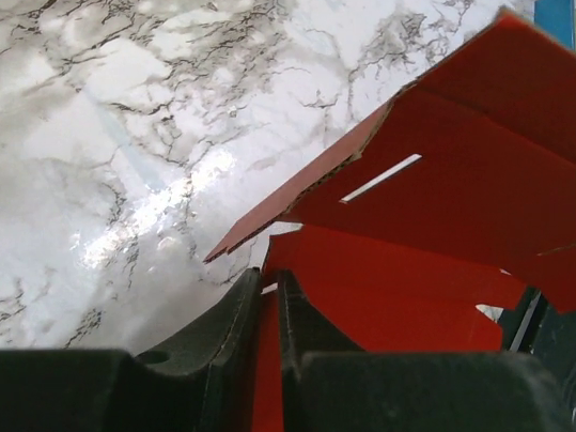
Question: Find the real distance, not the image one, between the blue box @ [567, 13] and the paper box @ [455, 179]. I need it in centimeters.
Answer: Straight line: 45.1 cm.

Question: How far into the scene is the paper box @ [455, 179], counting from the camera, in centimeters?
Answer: Its depth is about 12.7 cm.

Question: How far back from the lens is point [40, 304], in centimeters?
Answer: About 15.7 cm from the camera.

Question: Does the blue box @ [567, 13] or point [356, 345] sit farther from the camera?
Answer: The blue box @ [567, 13] is farther.

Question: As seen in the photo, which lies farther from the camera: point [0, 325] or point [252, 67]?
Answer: It's point [252, 67].

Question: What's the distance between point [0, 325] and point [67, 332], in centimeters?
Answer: Estimated: 2.2 cm.

